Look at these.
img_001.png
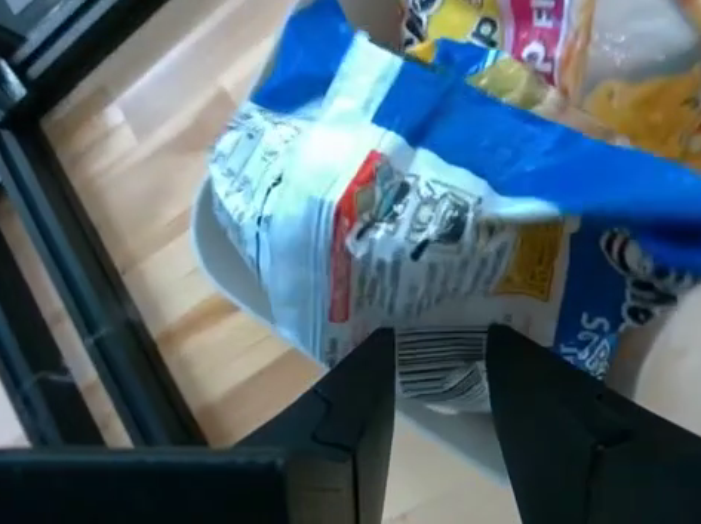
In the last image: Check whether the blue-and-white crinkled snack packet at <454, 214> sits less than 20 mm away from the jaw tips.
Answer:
No
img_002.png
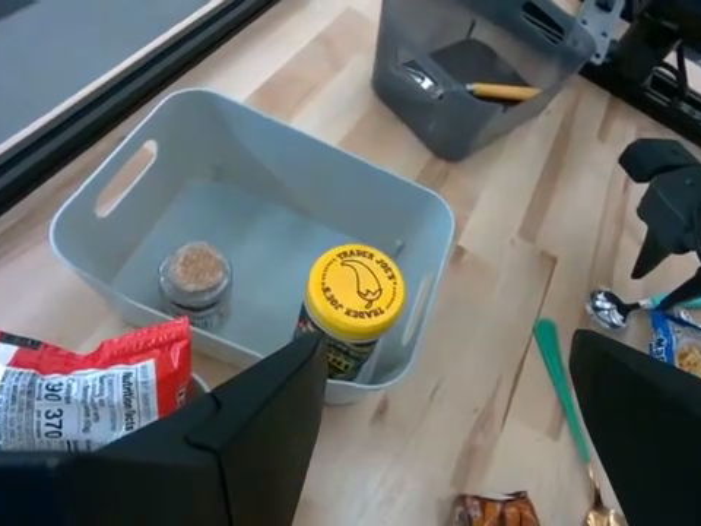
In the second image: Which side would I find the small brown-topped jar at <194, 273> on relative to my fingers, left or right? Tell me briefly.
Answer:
From what I can see, left.
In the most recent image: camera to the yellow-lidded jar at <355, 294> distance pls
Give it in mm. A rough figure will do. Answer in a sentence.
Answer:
The camera is 227 mm from the yellow-lidded jar at <355, 294>.
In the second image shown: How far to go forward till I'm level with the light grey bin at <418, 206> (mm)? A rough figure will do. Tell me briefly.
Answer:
217 mm.
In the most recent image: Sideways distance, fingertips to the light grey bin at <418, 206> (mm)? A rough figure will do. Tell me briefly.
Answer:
Maybe 3 mm to the left.
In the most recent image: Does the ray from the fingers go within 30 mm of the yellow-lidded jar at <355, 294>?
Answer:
No
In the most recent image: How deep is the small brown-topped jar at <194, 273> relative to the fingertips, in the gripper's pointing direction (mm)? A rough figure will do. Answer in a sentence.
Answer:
It's 147 mm.
